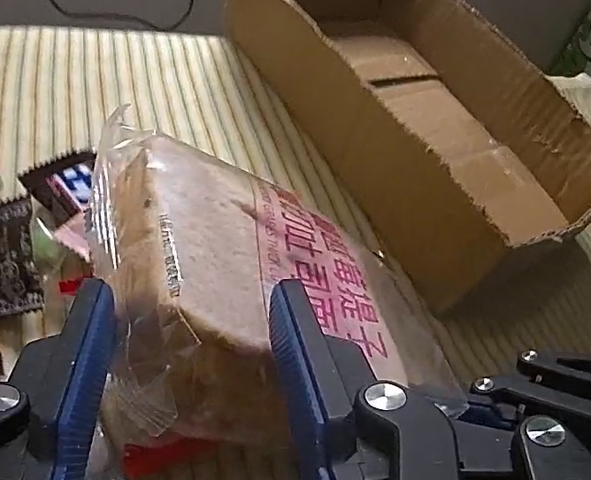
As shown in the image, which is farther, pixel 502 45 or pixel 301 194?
pixel 502 45

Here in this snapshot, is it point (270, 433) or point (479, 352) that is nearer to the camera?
point (270, 433)

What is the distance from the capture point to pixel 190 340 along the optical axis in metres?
0.107

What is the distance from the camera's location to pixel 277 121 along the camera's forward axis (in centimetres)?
31.2

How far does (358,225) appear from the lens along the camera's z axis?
286mm

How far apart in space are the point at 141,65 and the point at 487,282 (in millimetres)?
226

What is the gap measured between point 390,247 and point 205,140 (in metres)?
0.113

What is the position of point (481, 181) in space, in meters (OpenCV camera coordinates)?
(0.121, -0.034, 0.336)

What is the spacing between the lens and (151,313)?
0.106 m

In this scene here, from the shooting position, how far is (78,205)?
0.683 feet

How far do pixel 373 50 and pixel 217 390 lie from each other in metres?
0.334

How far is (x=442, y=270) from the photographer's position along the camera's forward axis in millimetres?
254

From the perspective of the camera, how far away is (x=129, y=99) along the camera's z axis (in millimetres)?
280

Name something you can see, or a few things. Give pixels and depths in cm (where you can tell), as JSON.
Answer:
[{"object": "open cardboard box", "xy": [425, 133]}, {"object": "bagged sliced bread", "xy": [229, 275], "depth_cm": 12.1}]

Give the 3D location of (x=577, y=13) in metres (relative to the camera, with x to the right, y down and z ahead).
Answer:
(0.560, -0.396, 0.878)

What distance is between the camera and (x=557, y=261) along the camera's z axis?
1.079 ft

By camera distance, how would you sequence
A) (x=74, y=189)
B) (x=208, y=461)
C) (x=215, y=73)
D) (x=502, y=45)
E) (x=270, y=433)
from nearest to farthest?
(x=270, y=433), (x=208, y=461), (x=74, y=189), (x=215, y=73), (x=502, y=45)

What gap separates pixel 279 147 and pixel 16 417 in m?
0.244
